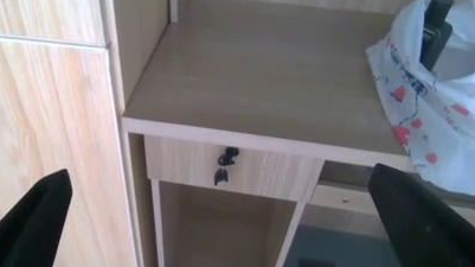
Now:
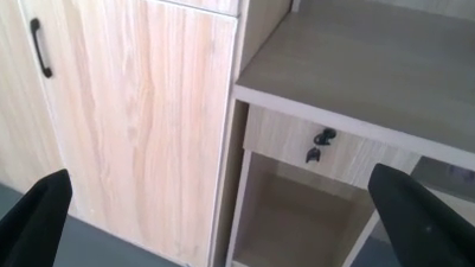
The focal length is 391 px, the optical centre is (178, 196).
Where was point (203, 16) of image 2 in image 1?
[68, 50]
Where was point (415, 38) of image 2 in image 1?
[296, 35]
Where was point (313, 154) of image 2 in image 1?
[220, 175]
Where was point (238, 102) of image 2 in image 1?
[131, 135]
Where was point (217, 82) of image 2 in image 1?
[102, 118]
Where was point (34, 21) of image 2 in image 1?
out of view
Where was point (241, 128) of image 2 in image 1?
[140, 159]
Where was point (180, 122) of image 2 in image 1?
[74, 164]
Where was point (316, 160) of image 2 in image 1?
[225, 180]
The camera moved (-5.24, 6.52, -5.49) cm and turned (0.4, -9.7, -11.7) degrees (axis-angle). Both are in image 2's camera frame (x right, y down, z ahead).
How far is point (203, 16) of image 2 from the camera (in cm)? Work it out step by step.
Match in image 1: (68, 50)
Lens distortion: small
Without the rotation = (68, 50) rotated by (-0.4, 9.7, 11.7) degrees = (167, 45)
Disparity in x = 167 - 203 = -36 px
Pixels from centre = 167 - 178 = -11 px
Depth = (focal length × move right - pixels from centre × move ahead) / disparity = (391 × (-5.24) - (-11) × (-5.49)) / (-36) = (-2048.84 - 60.39) / (-36) = -2109.23 / (-36) = 58.6 cm
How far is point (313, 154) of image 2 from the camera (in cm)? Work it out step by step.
Match in image 1: (220, 175)
Lens distortion: small
Without the rotation = (220, 175) rotated by (-0.4, 9.7, 11.7) degrees = (292, 193)
Disparity in y = 193 - 154 = 39 px
Pixels from centre = 193 - 196 = -3 px
Depth = (focal length × move down - pixels from centre × move ahead) / disparity = (391 × 6.52 - (-3) × (-5.49)) / 39 = (2549.32 - 16.47) / 39 = 2532.85 / 39 = 64.9 cm
